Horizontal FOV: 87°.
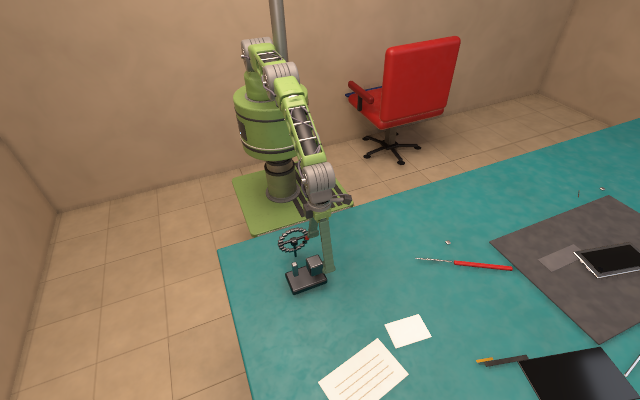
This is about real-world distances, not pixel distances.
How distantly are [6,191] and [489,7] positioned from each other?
154.44 inches

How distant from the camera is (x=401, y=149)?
316.4 centimetres

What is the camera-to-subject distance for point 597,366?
3.104 feet

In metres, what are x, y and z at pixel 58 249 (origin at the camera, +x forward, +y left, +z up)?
(2.356, 1.812, -0.343)

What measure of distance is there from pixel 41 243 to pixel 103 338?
3.119 feet

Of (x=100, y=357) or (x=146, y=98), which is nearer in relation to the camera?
(x=100, y=357)

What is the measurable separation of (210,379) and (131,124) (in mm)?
1821

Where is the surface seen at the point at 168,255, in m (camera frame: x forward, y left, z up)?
(2.283, 1.018, -0.373)

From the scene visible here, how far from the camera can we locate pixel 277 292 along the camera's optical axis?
3.822 feet

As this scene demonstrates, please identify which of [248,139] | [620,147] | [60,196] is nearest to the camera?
[248,139]

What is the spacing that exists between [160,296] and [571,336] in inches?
78.86

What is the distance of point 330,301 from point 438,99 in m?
2.055

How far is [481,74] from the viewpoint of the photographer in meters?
3.463

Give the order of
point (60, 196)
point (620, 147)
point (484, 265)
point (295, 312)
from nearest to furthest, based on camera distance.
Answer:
1. point (295, 312)
2. point (484, 265)
3. point (620, 147)
4. point (60, 196)

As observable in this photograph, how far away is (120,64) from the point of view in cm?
220.3

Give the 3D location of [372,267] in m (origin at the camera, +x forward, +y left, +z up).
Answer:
(1.232, -0.190, -0.245)

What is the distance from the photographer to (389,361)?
976 mm

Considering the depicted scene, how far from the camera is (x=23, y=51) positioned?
197.9 cm

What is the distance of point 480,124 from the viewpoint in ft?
11.368

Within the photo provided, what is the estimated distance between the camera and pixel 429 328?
3.446 feet

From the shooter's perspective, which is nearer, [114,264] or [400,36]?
[114,264]

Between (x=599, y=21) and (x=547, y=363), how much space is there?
3.695 m

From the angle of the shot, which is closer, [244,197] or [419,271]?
[419,271]
